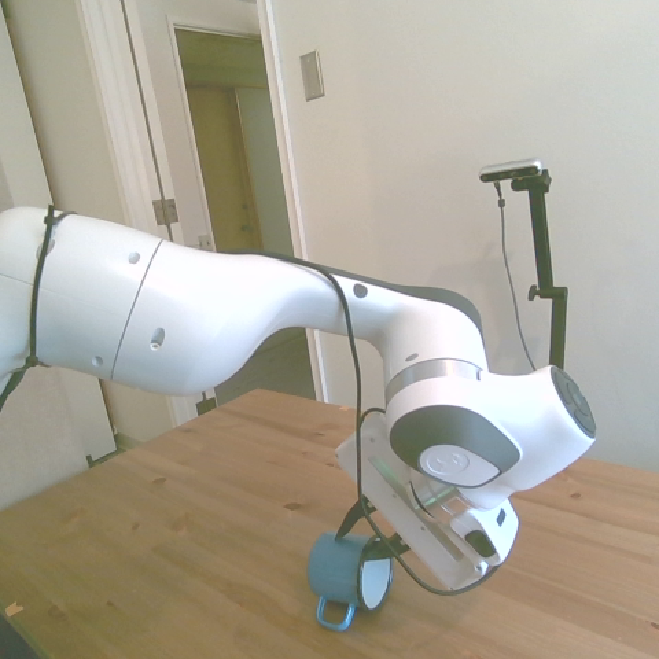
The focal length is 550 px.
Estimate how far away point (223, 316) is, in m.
0.36
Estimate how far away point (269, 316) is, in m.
0.41
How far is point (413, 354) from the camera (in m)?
0.46
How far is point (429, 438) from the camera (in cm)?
42.1
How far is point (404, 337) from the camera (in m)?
0.48
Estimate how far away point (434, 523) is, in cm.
56.4
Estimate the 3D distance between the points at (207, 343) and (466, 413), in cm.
20.0
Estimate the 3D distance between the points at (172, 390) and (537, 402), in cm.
28.1
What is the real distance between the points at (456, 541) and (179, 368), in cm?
35.2
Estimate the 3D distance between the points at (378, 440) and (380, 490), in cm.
6.2
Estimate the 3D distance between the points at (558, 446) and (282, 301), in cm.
25.2
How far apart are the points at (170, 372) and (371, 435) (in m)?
0.27
